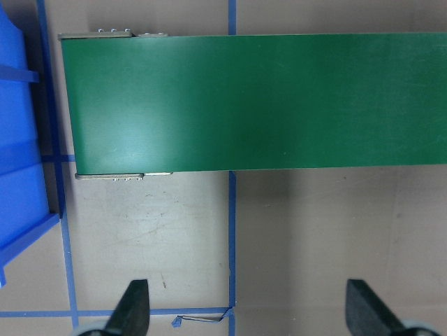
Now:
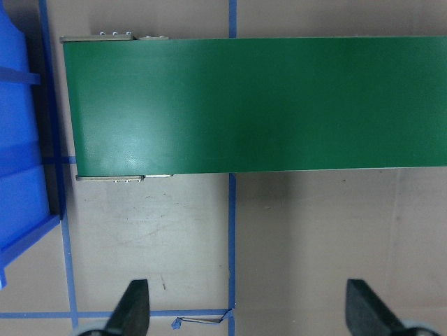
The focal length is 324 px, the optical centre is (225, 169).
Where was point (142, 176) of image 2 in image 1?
[142, 174]
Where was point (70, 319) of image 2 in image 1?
[70, 318]
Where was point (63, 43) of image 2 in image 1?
[61, 40]
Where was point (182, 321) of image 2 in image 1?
[182, 319]
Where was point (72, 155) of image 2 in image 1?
[72, 154]
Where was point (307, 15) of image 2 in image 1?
[307, 11]
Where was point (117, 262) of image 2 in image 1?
[117, 261]
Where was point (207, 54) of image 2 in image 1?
[206, 52]
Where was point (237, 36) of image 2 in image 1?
[237, 33]
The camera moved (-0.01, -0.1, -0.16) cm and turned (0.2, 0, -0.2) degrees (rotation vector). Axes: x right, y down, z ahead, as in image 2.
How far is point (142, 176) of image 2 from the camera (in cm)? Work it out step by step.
In image 1: (142, 174)
Lens distortion: small
Without the rotation = (142, 174) rotated by (-0.2, 0, 0.2) degrees = (142, 175)
Shift in y = 175 - 176 = -1 px, too small to triangulate
Depth: about 38.6 cm
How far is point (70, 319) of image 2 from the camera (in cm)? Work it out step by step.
In image 1: (70, 318)
Lens distortion: small
Without the rotation = (70, 318) rotated by (-0.2, 0, 0.2) degrees = (69, 319)
Shift in x = 69 - 70 = -1 px, too small to triangulate
Depth: about 49.3 cm
